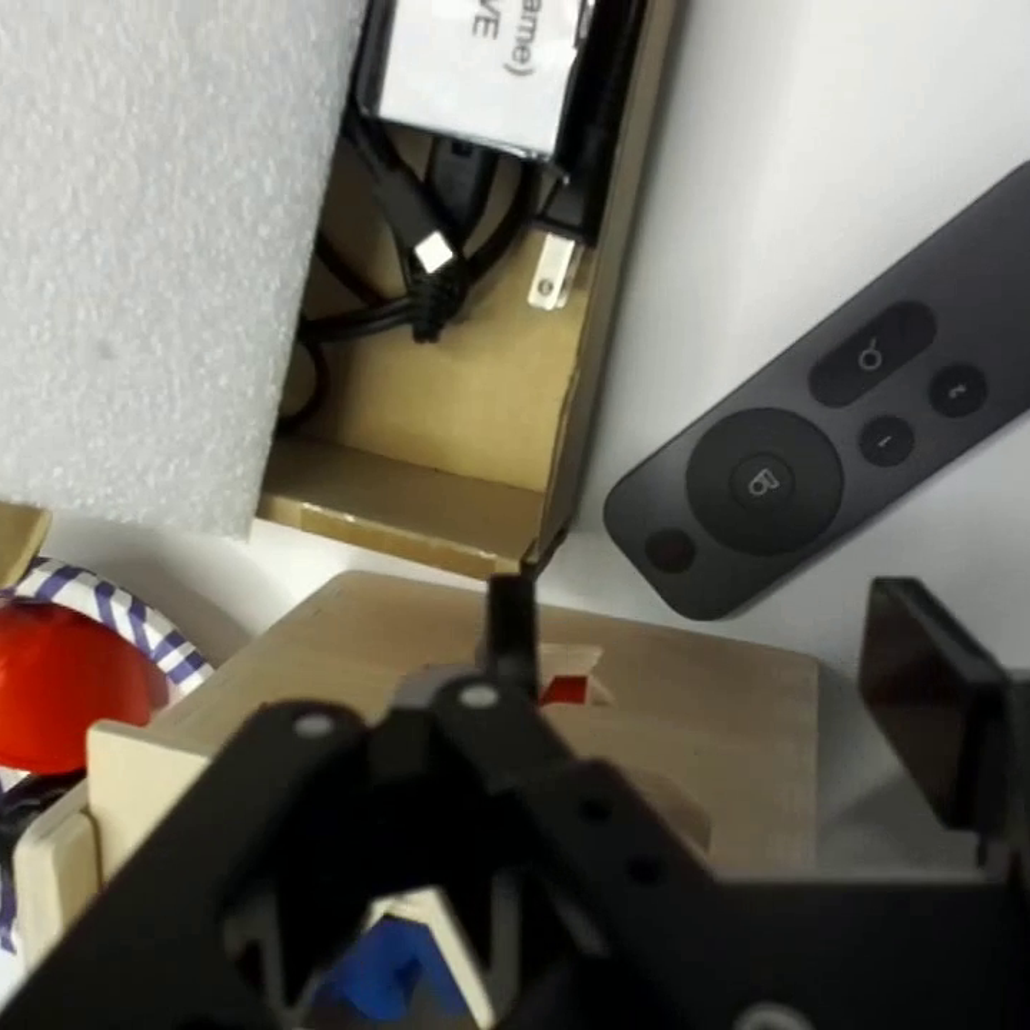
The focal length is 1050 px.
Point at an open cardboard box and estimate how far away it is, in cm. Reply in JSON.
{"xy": [441, 502], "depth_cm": 28.1}
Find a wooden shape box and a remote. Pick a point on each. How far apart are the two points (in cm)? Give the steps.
Wooden shape box: at (727, 687), depth ≈ 26.3 cm
Remote: at (884, 386), depth ≈ 25.8 cm
Difference in the image plane ≈ 8.4 cm
Depth difference = 26.3 - 25.8 = 0.5 cm
Distance = sqrt(difference in the image plane^2 + depth difference^2) = sqrt(8.4^2 + 0.5^2) = 8.4 cm
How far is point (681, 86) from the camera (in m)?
0.256
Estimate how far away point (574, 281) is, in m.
0.276
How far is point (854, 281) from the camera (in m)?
0.257
